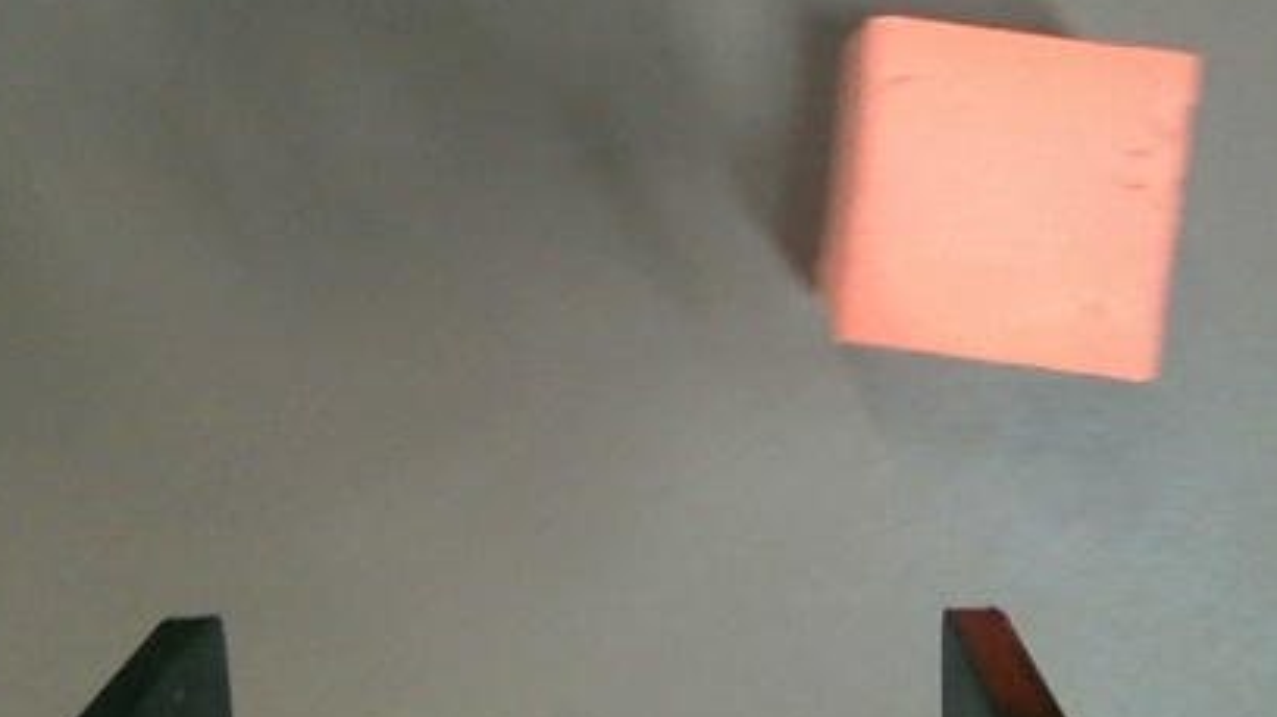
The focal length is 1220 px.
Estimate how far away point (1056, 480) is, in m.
0.29
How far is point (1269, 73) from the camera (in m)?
0.28
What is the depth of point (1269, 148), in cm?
28.0
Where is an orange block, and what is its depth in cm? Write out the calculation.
Pixel: (1006, 198)
Opposite edges: (983, 357), (1026, 37)
Apparent span = sqrt((1026 - 983)**2 + (357 - 37)**2) = 323 px
Actual span ~ 6.0 cm
Depth = focal length * actual span / apparent span = 1220 * 6.0 / 323 = 22.7 cm
